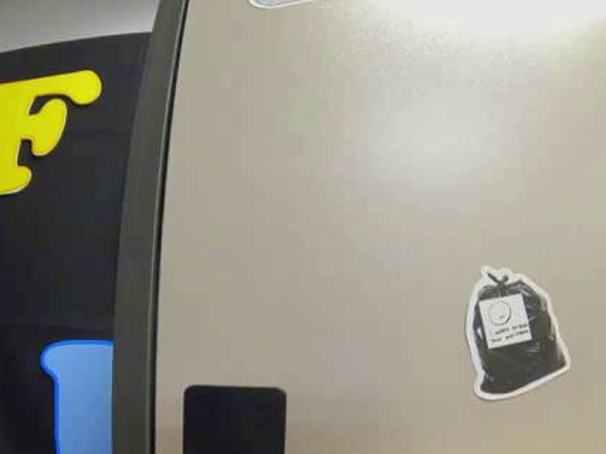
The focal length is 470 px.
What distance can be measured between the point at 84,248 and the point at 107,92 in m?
0.353

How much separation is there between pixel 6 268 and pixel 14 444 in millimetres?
304

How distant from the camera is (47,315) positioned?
0.547m

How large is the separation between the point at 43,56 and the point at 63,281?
1.836 feet

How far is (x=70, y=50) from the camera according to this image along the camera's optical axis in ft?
2.526

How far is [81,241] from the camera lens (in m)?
0.602

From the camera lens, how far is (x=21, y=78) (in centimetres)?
72.7

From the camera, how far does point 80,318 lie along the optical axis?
21.76 inches

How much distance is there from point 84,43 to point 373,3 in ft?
2.591

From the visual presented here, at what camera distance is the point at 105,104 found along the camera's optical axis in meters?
0.740

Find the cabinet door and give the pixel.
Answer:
(459, 356)

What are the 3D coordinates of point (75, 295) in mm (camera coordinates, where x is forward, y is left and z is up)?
(565, 314, -97)

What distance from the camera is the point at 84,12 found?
0.845 meters

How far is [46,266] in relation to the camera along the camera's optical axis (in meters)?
0.586

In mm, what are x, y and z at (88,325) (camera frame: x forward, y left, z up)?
(547, 288, -142)
